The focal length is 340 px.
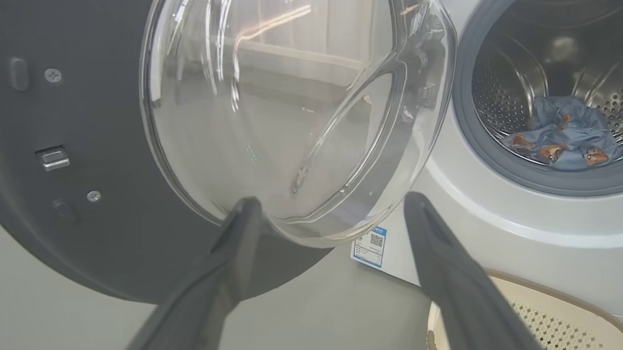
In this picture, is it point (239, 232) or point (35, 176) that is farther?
point (35, 176)

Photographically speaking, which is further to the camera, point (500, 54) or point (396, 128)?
point (500, 54)

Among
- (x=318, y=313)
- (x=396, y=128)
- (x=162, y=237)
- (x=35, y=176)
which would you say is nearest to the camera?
(x=35, y=176)

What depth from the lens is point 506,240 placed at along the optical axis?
20.67 inches

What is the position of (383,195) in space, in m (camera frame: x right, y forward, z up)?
(0.083, 0.373, -0.023)

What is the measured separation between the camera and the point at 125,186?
22.9cm

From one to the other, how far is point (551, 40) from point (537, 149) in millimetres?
287

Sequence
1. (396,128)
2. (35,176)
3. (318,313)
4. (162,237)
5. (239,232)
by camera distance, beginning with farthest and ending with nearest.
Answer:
(318,313)
(396,128)
(162,237)
(35,176)
(239,232)

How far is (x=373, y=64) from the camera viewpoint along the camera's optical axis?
35.0 cm

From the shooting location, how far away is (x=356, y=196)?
0.395m

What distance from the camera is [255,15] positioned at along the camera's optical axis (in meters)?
0.237

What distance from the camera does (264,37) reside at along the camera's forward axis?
0.249 m

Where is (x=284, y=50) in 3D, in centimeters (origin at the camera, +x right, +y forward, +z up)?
(-2.1, 26.6, 9.9)

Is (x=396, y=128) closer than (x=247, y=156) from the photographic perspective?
No

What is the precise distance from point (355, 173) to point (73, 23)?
30.7 centimetres

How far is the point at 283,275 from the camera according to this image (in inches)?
15.59

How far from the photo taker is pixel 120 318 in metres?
0.642

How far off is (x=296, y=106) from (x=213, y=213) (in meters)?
0.116

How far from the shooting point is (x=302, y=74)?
0.945 feet

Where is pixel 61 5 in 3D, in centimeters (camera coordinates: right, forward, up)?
(-12.6, 17.3, 8.6)

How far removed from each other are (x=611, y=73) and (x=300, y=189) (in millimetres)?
704

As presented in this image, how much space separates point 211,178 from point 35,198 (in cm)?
10.5

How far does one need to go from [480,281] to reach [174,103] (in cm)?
21.5
